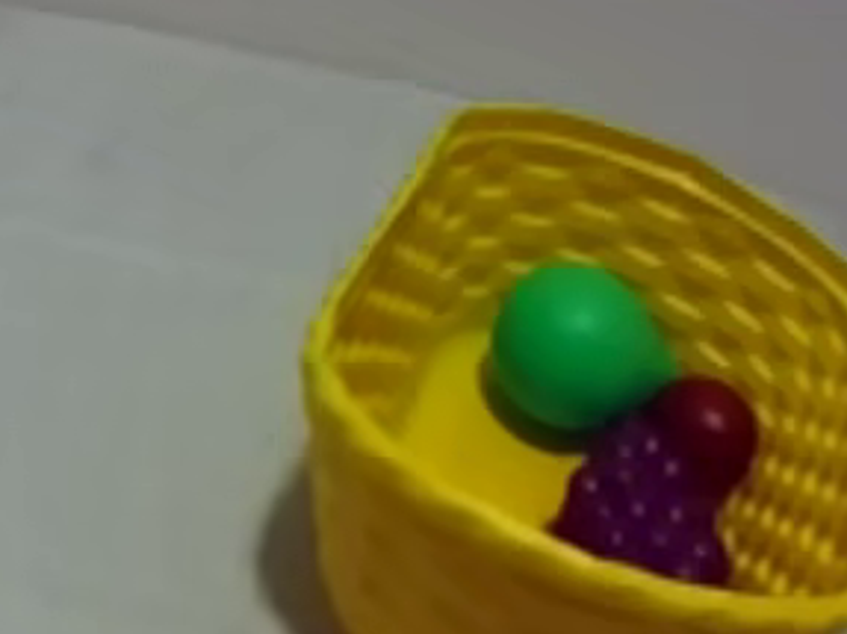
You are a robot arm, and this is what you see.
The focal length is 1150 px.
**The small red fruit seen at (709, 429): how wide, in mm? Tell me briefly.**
The small red fruit seen at (709, 429) has a width of 43 millimetres.

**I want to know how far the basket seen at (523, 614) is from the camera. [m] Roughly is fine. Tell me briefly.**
The distance from the camera to the basket seen at (523, 614) is 0.29 metres.

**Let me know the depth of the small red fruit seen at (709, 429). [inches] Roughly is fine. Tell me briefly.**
Along the camera's viewing axis, the small red fruit seen at (709, 429) is 16 inches out.

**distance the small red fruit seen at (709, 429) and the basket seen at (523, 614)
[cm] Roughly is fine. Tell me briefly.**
Straight-line distance, the small red fruit seen at (709, 429) to the basket seen at (523, 614): 15 centimetres.

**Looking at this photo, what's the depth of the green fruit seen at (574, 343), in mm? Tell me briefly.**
The distance from the camera to the green fruit seen at (574, 343) is 416 millimetres.

